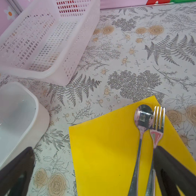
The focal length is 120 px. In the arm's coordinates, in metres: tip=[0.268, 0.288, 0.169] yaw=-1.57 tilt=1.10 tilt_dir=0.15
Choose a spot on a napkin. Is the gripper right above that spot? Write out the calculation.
Napkin: pixel (106, 148)
Going straight down, the gripper lands at: (117, 166)
Error right in the picture: about -0.018 m
Error up in the picture: about 0.028 m
Picture right, in the arm's axes = (cos(yaw), sin(yaw)) = (cos(-1.57), sin(-1.57)) = (0.001, -1.000)
Picture up, in the arm's axes = (-sin(yaw), cos(yaw)) = (1.000, 0.001)
Move = error right * picture right + error up * picture up = -0.018 * (0.001, -1.000) + 0.028 * (1.000, 0.001) = (0.028, 0.018) m
Target = tip + move = (0.268, 0.288) + (0.028, 0.018) = (0.296, 0.306) m
Distance to move = sqrt(0.028^2 + 0.018^2) = 0.033 m
Lined up (within 0.02 m)? 0.033 >= 0.02, so no
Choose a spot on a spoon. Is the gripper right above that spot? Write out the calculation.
Spoon: pixel (142, 117)
Going straight down, the gripper lands at: (117, 166)
Error right in the picture: about 0.057 m
Error up in the picture: about 0.070 m
Picture right, in the arm's axes = (cos(yaw), sin(yaw)) = (cos(-1.57), sin(-1.57)) = (0.001, -1.000)
Picture up, in the arm's axes = (-sin(yaw), cos(yaw)) = (1.000, 0.001)
Move = error right * picture right + error up * picture up = 0.057 * (0.001, -1.000) + 0.070 * (1.000, 0.001) = (0.070, -0.057) m
Target = tip + move = (0.268, 0.288) + (0.070, -0.057) = (0.338, 0.231) m
Distance to move = sqrt(0.070^2 + (-0.057)^2) = 0.090 m
Lined up (within 0.02 m)? 0.090 >= 0.02, so no
